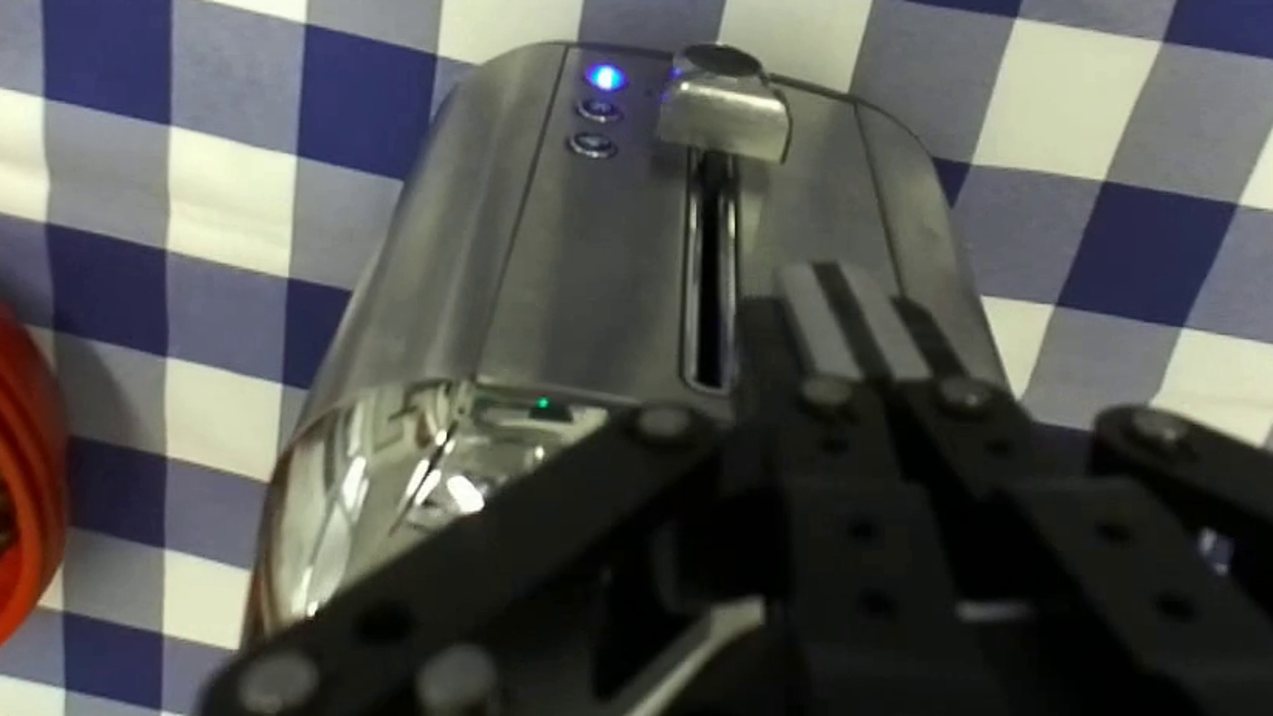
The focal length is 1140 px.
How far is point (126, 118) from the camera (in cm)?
35.9
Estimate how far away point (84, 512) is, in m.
0.43
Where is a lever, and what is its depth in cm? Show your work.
Position in the image: (726, 120)
Edge pixels: (666, 89), (789, 113)
Size in the image = √((789 − 666)² + (113 − 89)²) = 125 px
Real size ≈ 3.0 cm
Distance from the camera = focal length × real size / size in the image = 1140 × 3.0 / 125 = 27.4 cm
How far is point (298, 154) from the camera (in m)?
0.36
